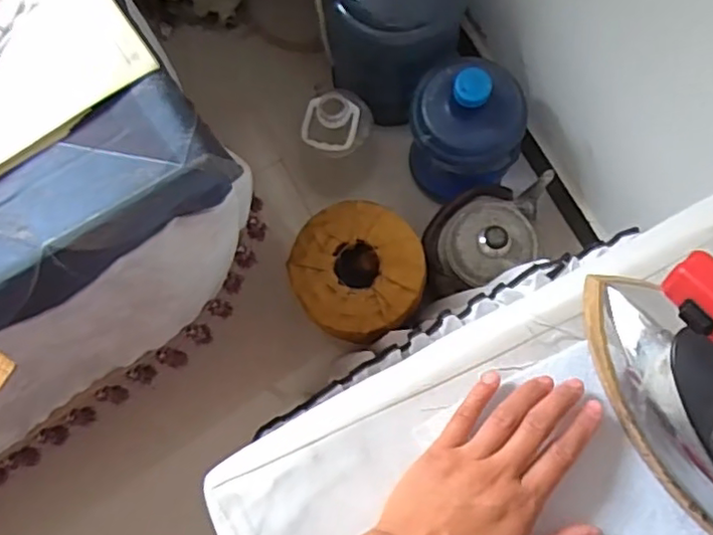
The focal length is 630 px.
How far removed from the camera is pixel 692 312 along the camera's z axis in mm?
333

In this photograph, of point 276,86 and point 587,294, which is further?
point 276,86

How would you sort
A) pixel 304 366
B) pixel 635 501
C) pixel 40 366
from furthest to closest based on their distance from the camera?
pixel 304 366
pixel 40 366
pixel 635 501

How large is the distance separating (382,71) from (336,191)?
0.255m

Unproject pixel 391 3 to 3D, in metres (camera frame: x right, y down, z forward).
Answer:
(0.057, -0.430, 1.027)

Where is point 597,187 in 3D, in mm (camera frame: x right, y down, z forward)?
(434, -144, 1134)

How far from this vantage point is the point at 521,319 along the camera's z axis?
0.444 metres

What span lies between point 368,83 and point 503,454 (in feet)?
3.261

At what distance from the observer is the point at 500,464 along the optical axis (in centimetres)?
38.7

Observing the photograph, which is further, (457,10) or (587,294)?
(457,10)

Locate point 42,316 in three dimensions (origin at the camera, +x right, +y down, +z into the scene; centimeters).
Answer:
(-29.3, 4.6, 58.8)

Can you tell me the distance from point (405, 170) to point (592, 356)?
924mm

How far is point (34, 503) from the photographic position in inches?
69.19

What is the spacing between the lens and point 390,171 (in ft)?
4.310

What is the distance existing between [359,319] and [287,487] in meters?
0.587

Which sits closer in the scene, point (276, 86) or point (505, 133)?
point (505, 133)

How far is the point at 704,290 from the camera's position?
329 millimetres

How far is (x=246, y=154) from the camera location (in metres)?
1.502

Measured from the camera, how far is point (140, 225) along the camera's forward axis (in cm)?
56.0

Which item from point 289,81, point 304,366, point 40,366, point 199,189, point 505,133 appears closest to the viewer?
point 199,189

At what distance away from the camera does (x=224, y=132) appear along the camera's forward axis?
4.874ft

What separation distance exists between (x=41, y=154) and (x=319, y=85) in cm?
97.6

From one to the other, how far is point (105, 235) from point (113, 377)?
0.398m
